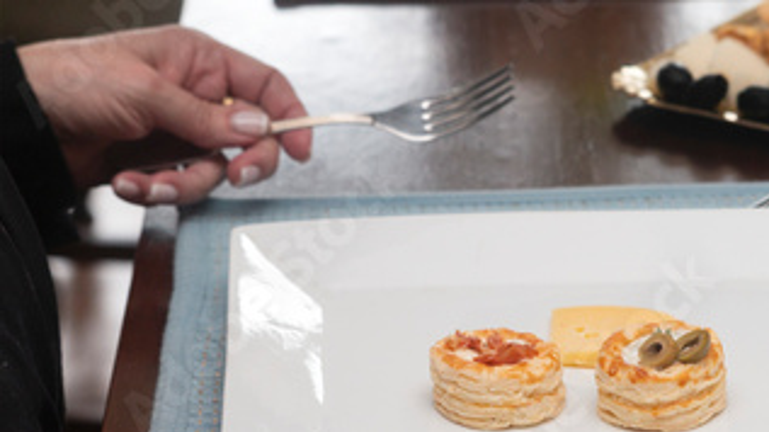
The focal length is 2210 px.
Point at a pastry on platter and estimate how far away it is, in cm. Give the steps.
Position in the image: (496, 379)
Edge pixels: (430, 372), (564, 387)
Span in pixels = √((564 − 430)² + (387 − 372)²) = 135 px
Physical span ≈ 5.4 cm
Distance from the camera = focal length × physical span / span in pixels = 2210 × 5.4 / 135 = 88.4 cm
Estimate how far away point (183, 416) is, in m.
0.918
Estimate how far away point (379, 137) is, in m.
1.213
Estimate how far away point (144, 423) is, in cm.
91.7
